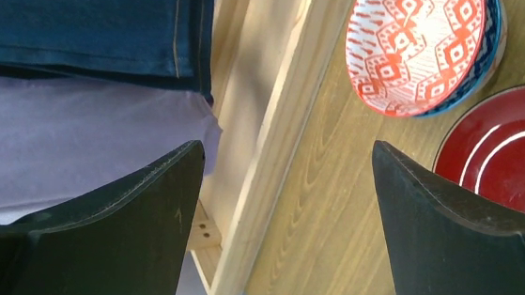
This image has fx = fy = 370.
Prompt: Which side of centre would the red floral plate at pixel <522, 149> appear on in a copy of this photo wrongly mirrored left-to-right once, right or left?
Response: left

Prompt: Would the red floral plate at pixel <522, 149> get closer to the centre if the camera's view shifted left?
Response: no

